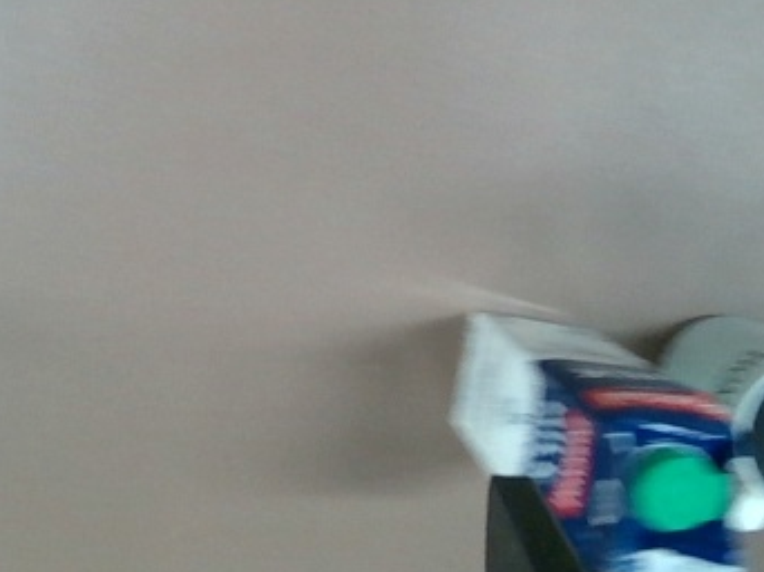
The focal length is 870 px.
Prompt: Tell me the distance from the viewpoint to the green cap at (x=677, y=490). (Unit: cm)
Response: 33.4 centimeters

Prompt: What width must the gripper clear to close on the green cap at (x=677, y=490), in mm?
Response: 39 millimeters

